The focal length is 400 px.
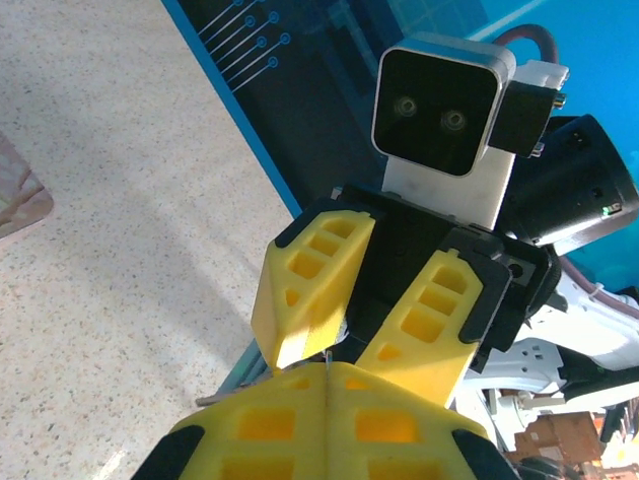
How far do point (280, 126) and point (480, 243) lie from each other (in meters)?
0.62

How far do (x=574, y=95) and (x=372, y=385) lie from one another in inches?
25.02

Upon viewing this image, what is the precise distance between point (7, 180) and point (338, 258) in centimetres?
24.4

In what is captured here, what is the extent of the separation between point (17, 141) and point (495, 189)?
400mm

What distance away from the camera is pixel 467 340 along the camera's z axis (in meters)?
0.11

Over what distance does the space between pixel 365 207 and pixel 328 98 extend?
0.55m

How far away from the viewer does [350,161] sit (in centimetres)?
70.0

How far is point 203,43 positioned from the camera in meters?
0.69

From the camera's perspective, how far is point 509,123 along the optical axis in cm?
13.3

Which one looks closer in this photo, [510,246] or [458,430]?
[458,430]

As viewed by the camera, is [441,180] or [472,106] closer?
[472,106]

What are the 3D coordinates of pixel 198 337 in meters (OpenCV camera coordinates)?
(-0.135, 0.108, 0.440)

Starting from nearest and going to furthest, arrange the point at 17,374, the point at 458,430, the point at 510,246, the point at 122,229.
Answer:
the point at 458,430
the point at 510,246
the point at 17,374
the point at 122,229

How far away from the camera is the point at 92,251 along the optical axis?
374 mm

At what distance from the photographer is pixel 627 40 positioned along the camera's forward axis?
1.671ft

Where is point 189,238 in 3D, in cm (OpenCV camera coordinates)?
(-15.9, -0.1, 48.2)

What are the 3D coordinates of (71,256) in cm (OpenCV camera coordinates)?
(-22.5, 1.5, 35.6)

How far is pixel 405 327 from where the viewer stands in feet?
0.38

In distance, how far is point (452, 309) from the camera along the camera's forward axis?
121mm

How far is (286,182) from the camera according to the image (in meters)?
0.75

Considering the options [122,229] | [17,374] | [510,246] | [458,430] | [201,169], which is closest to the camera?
[458,430]

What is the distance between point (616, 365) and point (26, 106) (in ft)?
2.02

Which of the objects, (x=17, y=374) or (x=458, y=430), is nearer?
(x=458, y=430)
